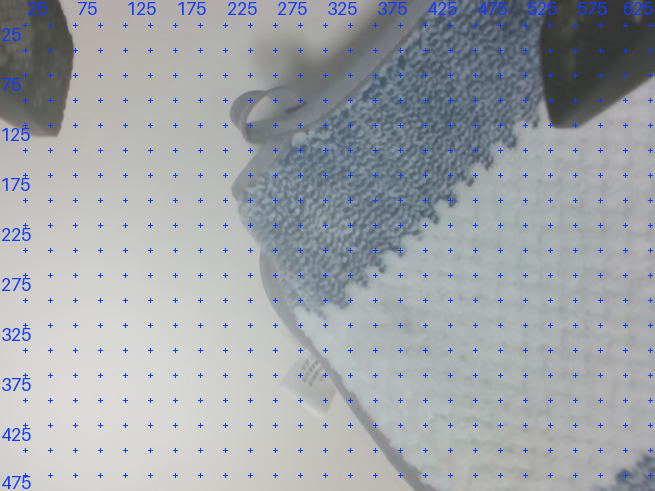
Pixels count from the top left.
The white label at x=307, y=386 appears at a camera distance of 23.2 centimetres.
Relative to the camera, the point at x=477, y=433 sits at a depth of 19.9 centimetres.
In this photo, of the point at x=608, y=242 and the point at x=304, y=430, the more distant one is the point at x=304, y=430.
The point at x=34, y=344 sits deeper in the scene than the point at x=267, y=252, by 9.5 centimetres.
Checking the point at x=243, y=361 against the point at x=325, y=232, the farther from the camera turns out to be the point at x=243, y=361.
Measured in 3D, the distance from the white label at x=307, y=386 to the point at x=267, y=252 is 5.8 centimetres.
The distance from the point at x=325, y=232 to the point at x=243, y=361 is 8.7 centimetres.
